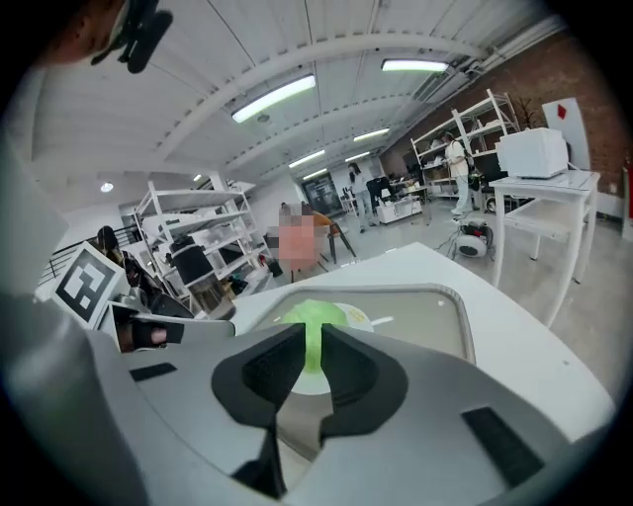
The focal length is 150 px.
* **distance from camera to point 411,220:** 2.85m
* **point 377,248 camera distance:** 2.32m
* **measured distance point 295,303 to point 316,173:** 5.73m
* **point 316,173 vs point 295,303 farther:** point 316,173
